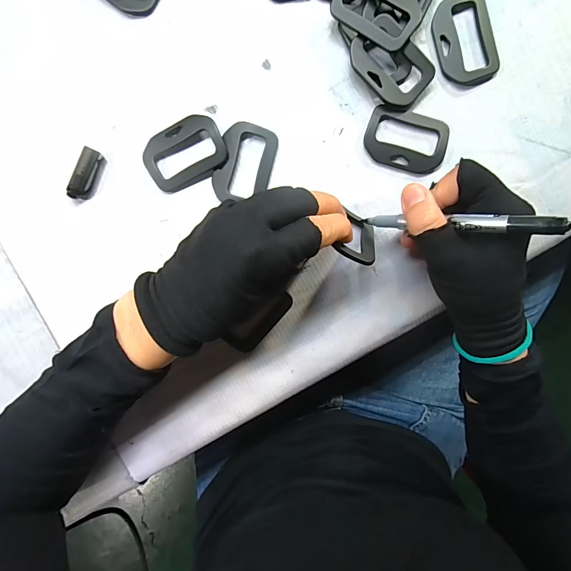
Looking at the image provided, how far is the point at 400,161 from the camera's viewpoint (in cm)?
25.4

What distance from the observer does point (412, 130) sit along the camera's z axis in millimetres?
251

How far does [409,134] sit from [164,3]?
0.678 feet

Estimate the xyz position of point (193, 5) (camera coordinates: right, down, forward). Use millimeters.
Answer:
(-68, -208, 248)

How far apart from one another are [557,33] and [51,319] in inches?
17.33

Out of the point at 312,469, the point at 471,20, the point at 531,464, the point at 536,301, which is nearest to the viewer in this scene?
the point at 471,20

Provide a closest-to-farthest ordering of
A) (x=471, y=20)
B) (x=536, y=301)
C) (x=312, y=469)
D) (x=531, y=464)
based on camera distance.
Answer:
(x=471, y=20) < (x=531, y=464) < (x=312, y=469) < (x=536, y=301)

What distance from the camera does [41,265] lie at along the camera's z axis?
0.897 feet

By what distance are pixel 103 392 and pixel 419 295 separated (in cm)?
22.7

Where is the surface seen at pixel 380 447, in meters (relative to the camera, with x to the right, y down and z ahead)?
(0.100, 0.169, 0.365)

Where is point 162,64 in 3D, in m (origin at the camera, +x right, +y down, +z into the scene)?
(-0.092, -0.167, 0.254)

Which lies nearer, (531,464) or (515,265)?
(515,265)

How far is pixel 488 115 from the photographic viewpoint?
0.810 ft

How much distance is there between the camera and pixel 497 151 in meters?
0.25

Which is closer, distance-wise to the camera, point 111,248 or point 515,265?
point 515,265

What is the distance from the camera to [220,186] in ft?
0.85

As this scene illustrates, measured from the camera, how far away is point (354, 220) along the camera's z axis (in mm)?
257

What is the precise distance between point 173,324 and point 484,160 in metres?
0.25

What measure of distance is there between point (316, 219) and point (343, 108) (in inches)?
4.68

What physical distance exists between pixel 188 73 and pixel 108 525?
4.470 feet

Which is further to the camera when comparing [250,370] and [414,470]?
[414,470]

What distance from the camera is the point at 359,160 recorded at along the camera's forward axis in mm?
256

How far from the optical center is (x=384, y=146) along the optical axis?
0.823 ft
